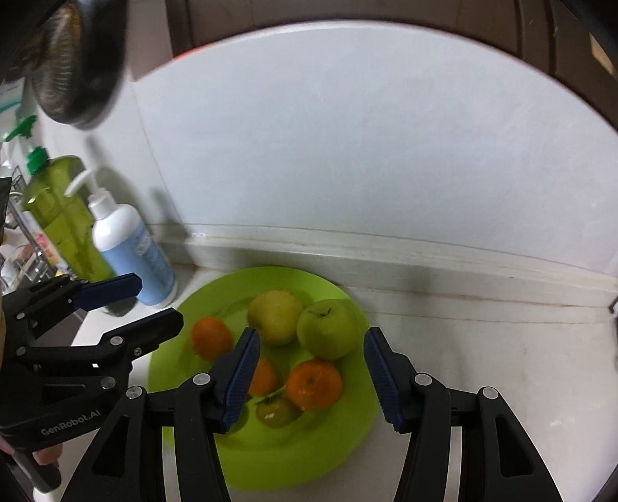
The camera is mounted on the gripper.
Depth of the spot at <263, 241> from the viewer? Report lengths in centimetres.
about 26.2 centimetres
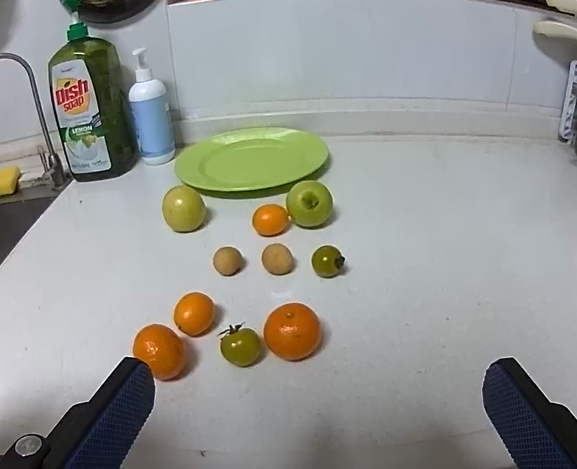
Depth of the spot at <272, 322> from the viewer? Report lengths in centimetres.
about 28.6 centimetres
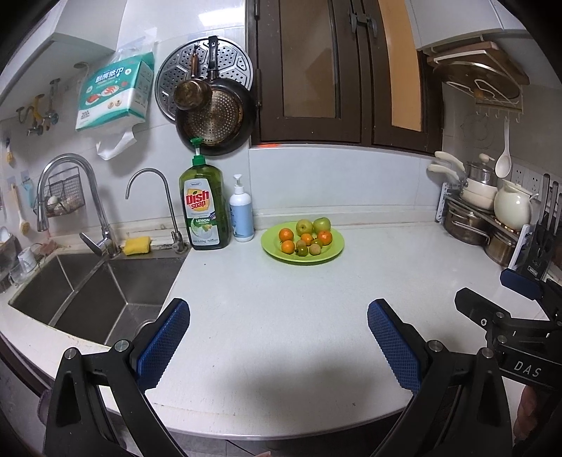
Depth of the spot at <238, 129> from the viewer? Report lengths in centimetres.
about 51.3 centimetres
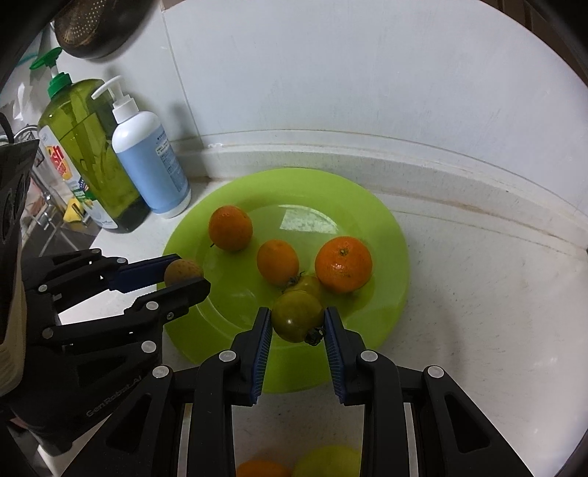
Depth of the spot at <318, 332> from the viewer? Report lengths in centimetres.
about 10.9 centimetres
